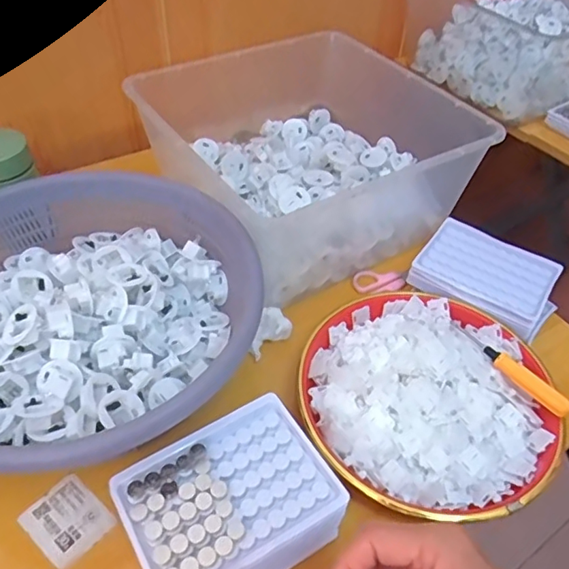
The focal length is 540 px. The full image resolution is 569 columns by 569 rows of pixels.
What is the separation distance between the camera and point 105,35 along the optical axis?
66.4 centimetres

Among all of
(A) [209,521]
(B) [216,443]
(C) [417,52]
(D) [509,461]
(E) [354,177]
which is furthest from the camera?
(C) [417,52]

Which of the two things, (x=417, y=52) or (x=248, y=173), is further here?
(x=417, y=52)

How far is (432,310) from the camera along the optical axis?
531mm

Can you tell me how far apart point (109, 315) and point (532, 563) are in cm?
88.5

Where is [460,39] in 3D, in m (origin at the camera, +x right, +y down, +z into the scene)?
(0.282, -0.393, 0.872)

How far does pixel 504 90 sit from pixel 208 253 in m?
0.581

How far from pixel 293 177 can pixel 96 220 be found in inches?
8.20

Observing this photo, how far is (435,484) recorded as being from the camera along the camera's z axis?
41.0cm

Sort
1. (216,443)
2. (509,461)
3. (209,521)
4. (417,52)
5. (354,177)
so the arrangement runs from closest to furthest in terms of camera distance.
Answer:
(209,521)
(216,443)
(509,461)
(354,177)
(417,52)

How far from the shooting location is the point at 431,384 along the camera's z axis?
453mm

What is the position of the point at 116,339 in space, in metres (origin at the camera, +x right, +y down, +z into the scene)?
(-0.131, 0.043, 0.423)

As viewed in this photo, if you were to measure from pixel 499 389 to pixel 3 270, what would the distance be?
0.454 m

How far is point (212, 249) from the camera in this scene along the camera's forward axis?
508 millimetres

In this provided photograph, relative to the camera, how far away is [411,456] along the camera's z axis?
1.369ft

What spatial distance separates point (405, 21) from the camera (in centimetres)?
89.6

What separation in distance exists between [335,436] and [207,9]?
0.577m

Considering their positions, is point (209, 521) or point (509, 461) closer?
point (209, 521)

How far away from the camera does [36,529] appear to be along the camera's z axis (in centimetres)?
39.9

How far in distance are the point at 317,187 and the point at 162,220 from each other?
16.6 centimetres

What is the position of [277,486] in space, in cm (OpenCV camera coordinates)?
(-0.5, 13.5, 36.3)

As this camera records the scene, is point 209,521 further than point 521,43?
No

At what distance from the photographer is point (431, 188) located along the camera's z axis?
2.015 ft
